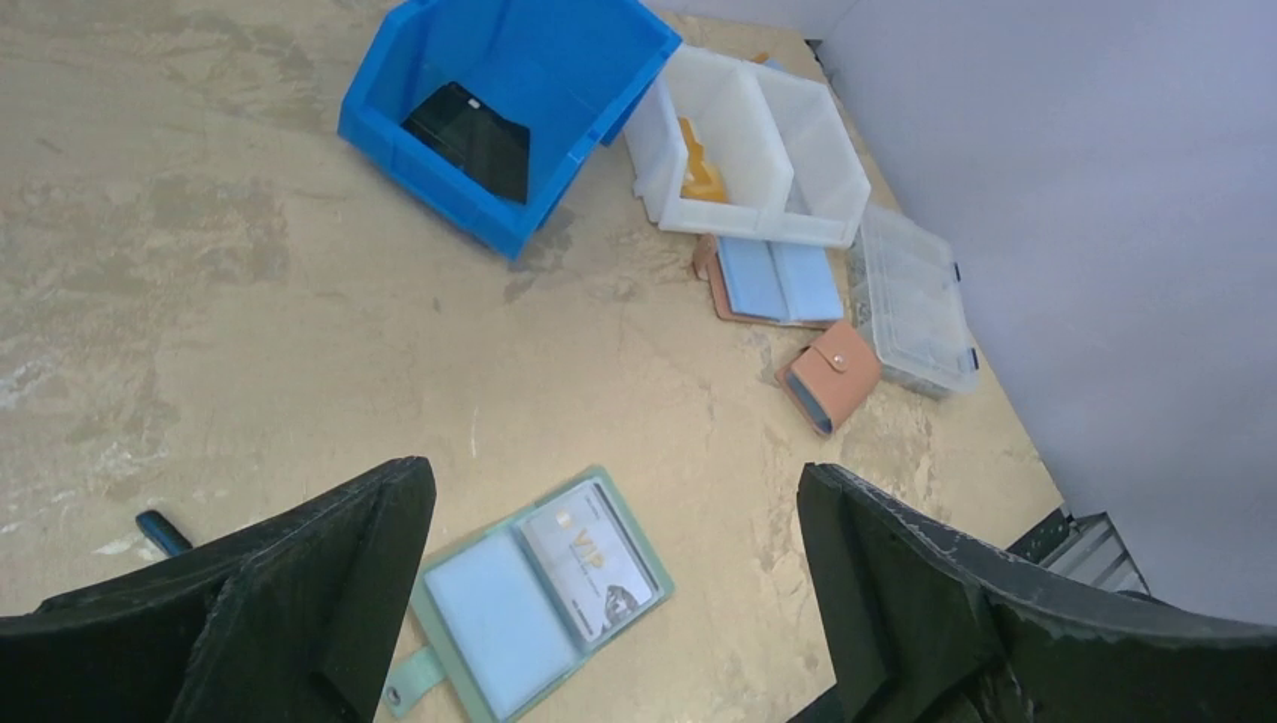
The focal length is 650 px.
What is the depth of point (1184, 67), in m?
0.629
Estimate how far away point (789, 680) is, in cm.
48.3
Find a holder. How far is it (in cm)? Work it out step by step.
Position in the image: (832, 378)
Opposite edges: (806, 348), (859, 406)
Size in the image = √((859 − 806)² + (406 − 348)²) = 79 px
Real size ≈ 7.5 cm
Depth = focal length × real size ÷ size in the image = 650 × 7.5 ÷ 79 = 61.7 cm
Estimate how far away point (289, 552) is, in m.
0.089
